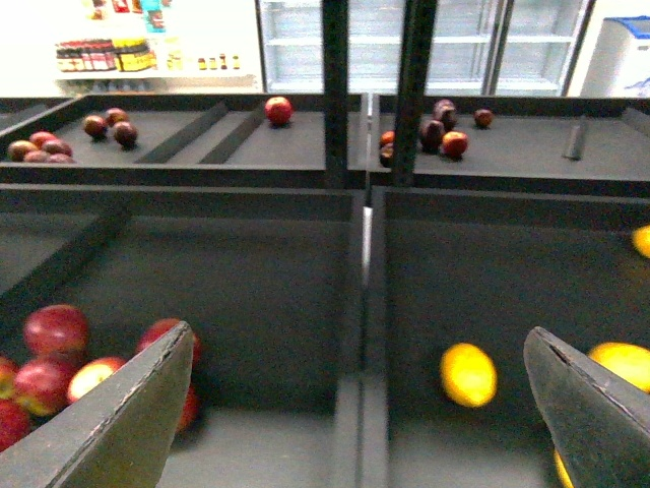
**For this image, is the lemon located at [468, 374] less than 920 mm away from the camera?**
yes

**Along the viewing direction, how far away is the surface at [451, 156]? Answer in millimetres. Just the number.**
1159

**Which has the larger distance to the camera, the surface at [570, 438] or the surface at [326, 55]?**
surface at [326, 55]

